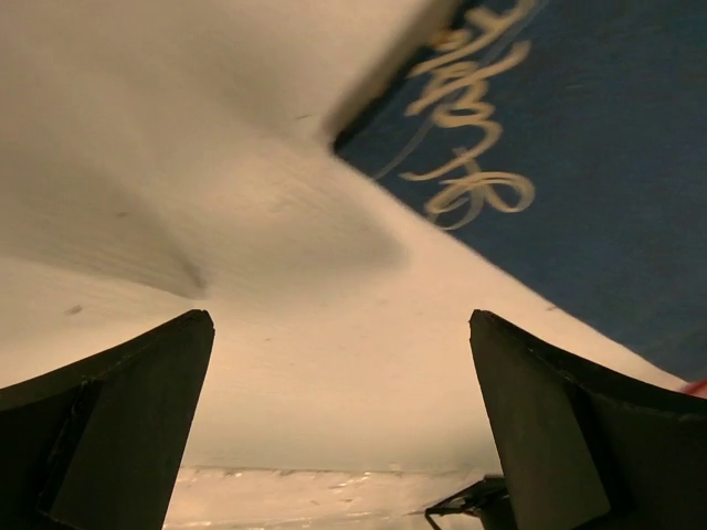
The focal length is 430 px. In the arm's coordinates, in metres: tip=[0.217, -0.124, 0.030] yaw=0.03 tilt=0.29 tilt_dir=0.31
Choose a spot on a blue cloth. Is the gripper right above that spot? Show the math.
Blue cloth: at (548, 144)
Where the gripper would land: (326, 278)
Offset right in the image ≈ 0.075 m
Offset up in the image ≈ 0.046 m
Image right, in the arm's axes = (cos(yaw), sin(yaw)) = (cos(0.03), sin(0.03)) = (1.000, 0.030)
Image up, in the arm's axes = (-sin(yaw), cos(yaw)) = (-0.030, 1.000)
Move = offset right × image right + offset up × image up = 0.075 × (1.000, 0.030) + 0.046 × (-0.030, 1.000) = (0.074, 0.048) m
Goal = tip + move = (0.217, -0.124) + (0.074, 0.048) = (0.291, -0.076) m
Length of the move = √(0.074² + 0.048²) = 0.088 m
Lined up (within 0.02 m)? 0.088 ≥ 0.02, so no
